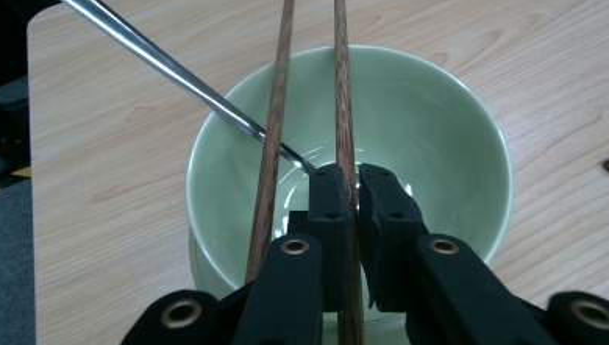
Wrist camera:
From the camera, how far is the pale green ceramic bowl at pixel (453, 127) in cm? Digits only.
14.6
At what distance from the camera does the slim shiny metal utensil handle at pixel (164, 63) appear in cm? Digits only.
13.6
depth of pixel (199, 239)
I need it in cm. Digits only.
11.6
Seen from the camera, which is farther off, pixel (425, 238) or pixel (213, 202)?
pixel (213, 202)
